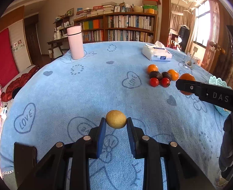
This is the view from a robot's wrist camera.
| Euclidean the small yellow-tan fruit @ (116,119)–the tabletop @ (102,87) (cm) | 14.5 |
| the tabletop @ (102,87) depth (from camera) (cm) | 24.2 |
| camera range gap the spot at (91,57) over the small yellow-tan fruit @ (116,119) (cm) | 27.2 |
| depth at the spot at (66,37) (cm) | 147.0 |
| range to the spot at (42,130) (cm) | 12.9 |
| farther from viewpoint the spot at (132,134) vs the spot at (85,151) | spot at (132,134) |
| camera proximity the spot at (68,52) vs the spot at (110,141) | spot at (110,141) |
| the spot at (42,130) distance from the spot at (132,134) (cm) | 16.8 |
